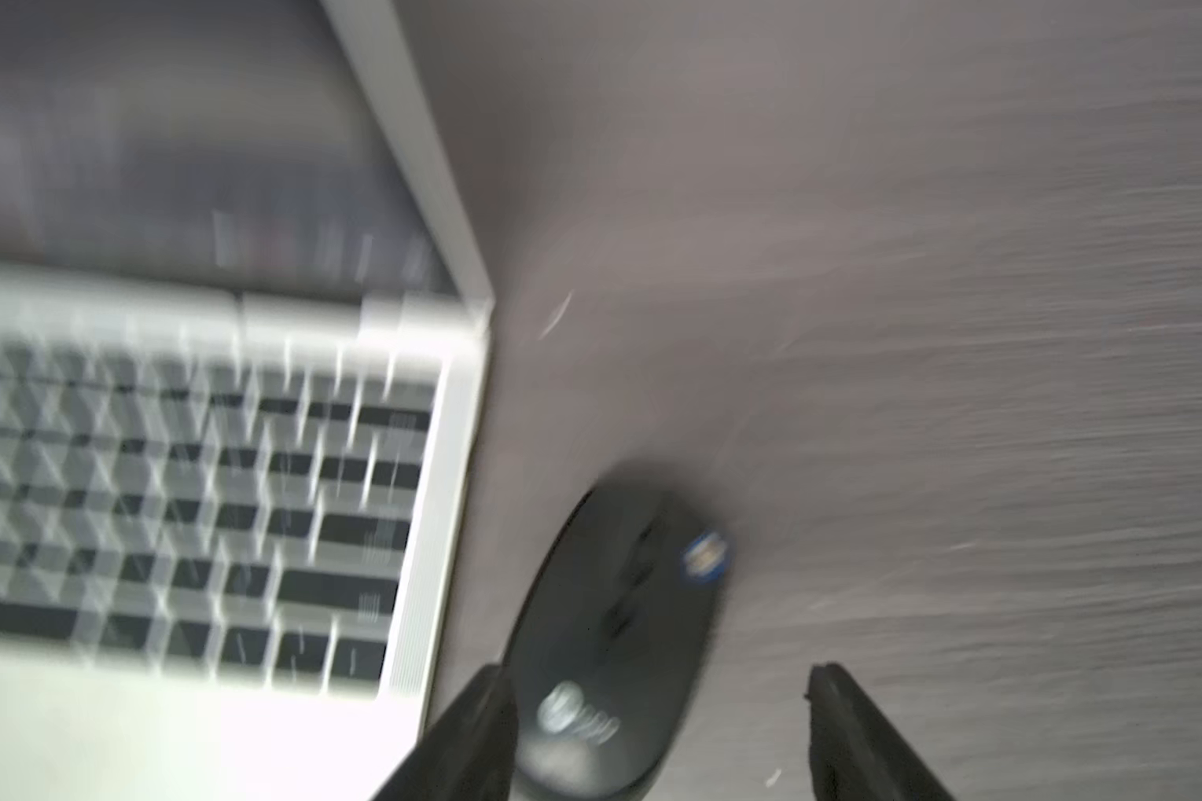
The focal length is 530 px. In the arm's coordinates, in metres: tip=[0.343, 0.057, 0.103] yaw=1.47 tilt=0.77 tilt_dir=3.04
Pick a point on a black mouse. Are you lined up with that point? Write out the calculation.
Black mouse: pixel (607, 647)
Going straight down, the gripper lands at: (672, 636)
Offset right in the image ≈ -0.020 m
Offset up in the image ≈ -0.002 m
Image right, in the arm's axes = (cos(yaw), sin(yaw)) = (cos(1.47), sin(1.47)) = (0.101, 0.995)
Image up, in the arm's axes = (-sin(yaw), cos(yaw)) = (-0.995, 0.101)
Move = offset right · image right + offset up · image up = -0.020 · (0.101, 0.995) + (-0.002) · (-0.995, 0.101) = (0.000, -0.020) m
Goal = tip + move = (0.343, 0.057) + (0.000, -0.020) = (0.343, 0.037) m
Length of the move = √(0.000² + (-0.020)²) = 0.02000 m
Lined up (within 0.02 m)? 0.02000 ≥ 0.02, so no
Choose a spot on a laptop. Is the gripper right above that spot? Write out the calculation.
Laptop: pixel (219, 287)
Going straight down, the gripper lands at: (672, 636)
Offset right in the image ≈ -0.175 m
Offset up in the image ≈ 0.113 m
Image right, in the arm's axes = (cos(yaw), sin(yaw)) = (cos(1.47), sin(1.47)) = (0.101, 0.995)
Image up, in the arm's axes = (-sin(yaw), cos(yaw)) = (-0.995, 0.101)
Move = offset right · image right + offset up · image up = -0.175 · (0.101, 0.995) + 0.113 · (-0.995, 0.101) = (-0.130, -0.163) m
Goal = tip + move = (0.343, 0.057) + (-0.130, -0.163) = (0.213, -0.106) m
Length of the move = √((-0.130)² + (-0.163)²) = 0.208 m
Lined up (within 0.02 m)? 0.208 ≥ 0.02, so no
